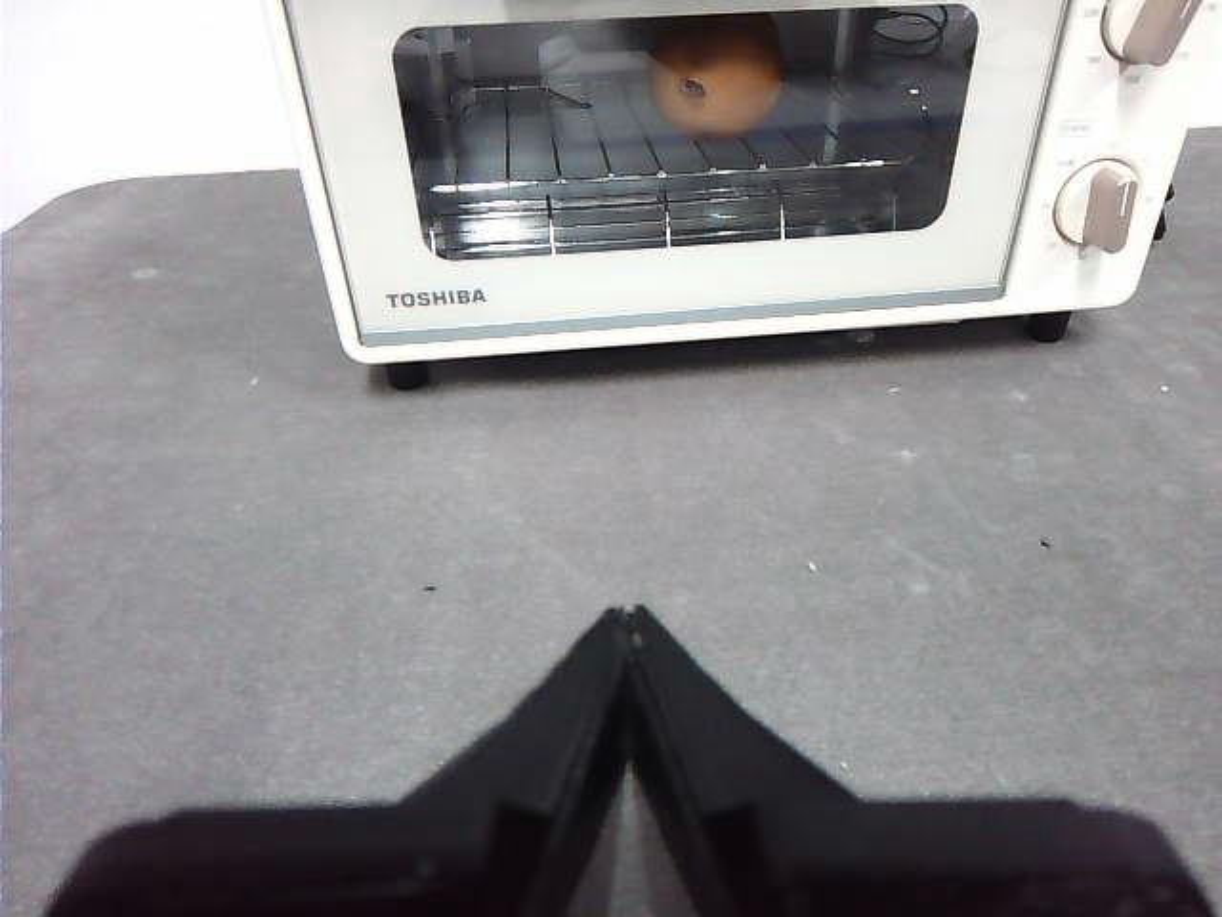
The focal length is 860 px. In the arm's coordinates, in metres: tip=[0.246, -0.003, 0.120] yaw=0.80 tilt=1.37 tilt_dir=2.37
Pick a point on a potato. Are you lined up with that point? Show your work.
Potato: pixel (716, 81)
Going straight down, the gripper lands: below the picture
Gap right in the picture ≈ 0.035 m
Gap up in the picture ≈ 0.281 m
Picture right, in the arm's axes = (cos(yaw), sin(yaw)) = (cos(0.80), sin(0.80)) = (0.697, 0.717)
Picture up, in the arm's axes = (-sin(yaw), cos(yaw)) = (-0.717, 0.697)
Move = gap right · picture right + gap up · picture up = 0.035 · (0.697, 0.717) + 0.281 · (-0.717, 0.697) = (-0.177, 0.221) m
Goal = tip + move = (0.246, -0.003) + (-0.177, 0.221) = (0.069, 0.218) m
Length of the move = √((-0.177)² + 0.221²) = 0.283 m
Lined up (within 0.02 m)? 0.283 ≥ 0.02, so no
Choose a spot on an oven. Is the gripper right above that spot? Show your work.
Oven: pixel (384, 230)
Going straight down, the gripper lands: below the picture
Gap right in the picture ≈ -0.099 m
Gap up in the picture ≈ 0.257 m
Picture right, in the arm's axes = (cos(yaw), sin(yaw)) = (cos(0.80), sin(0.80)) = (0.697, 0.717)
Picture up, in the arm's axes = (-sin(yaw), cos(yaw)) = (-0.717, 0.697)
Move = gap right · picture right + gap up · picture up = -0.099 · (0.697, 0.717) + 0.257 · (-0.717, 0.697) = (-0.253, 0.108) m
Goal = tip + move = (0.246, -0.003) + (-0.253, 0.108) = (-0.007, 0.105) m
Length of the move = √((-0.253)² + 0.108²) = 0.275 m
Lined up (within 0.02 m)? 0.275 ≥ 0.02, so no
